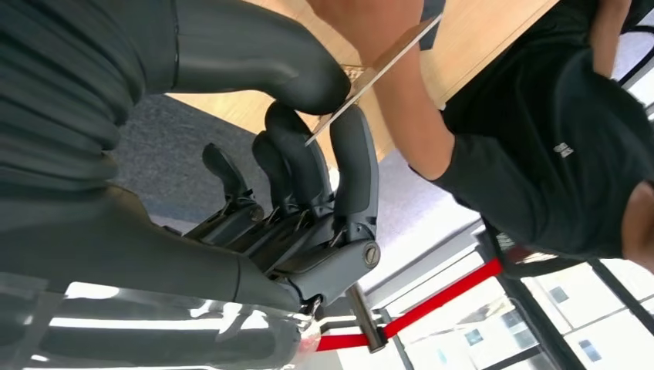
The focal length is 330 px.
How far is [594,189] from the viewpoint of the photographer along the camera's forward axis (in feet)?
1.727

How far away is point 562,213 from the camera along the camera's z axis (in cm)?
52.8
